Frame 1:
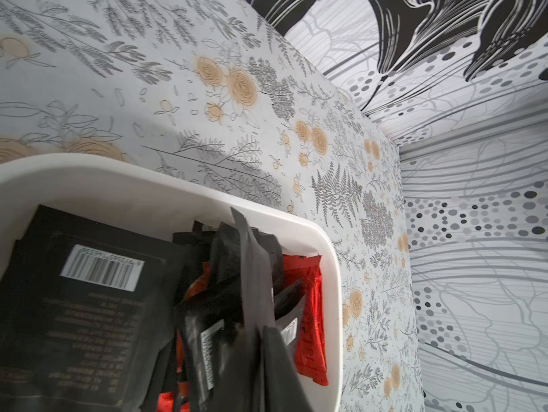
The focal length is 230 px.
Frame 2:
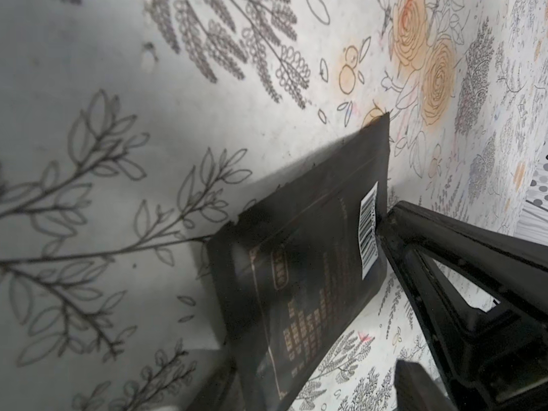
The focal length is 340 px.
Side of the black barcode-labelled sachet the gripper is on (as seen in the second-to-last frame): right
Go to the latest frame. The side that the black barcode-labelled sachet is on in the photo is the right.
